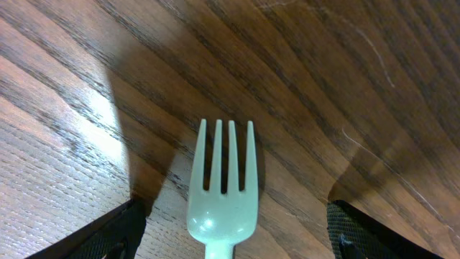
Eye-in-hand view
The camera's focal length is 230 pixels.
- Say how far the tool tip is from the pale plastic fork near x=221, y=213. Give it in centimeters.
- 1.0 centimeters
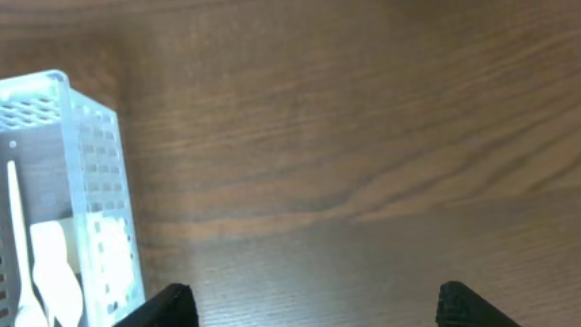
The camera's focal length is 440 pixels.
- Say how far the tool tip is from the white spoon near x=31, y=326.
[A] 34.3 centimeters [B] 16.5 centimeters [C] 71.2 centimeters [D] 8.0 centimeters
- A
